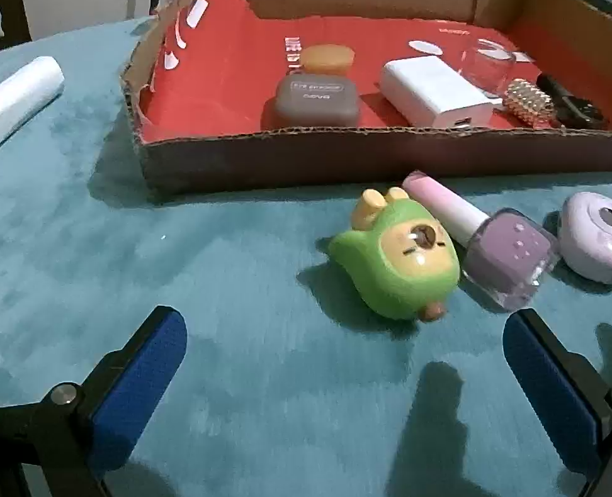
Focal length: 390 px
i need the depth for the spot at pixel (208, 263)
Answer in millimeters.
Somewhere near 155 mm.
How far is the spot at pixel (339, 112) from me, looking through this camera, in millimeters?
195 mm from the camera.
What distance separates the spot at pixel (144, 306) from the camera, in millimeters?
Roughly 142 mm from the viewpoint.
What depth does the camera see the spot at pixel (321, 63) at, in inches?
Estimated at 9.1 in.
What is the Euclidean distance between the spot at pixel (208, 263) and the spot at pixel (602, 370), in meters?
~0.169 m
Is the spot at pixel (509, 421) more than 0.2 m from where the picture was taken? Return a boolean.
False
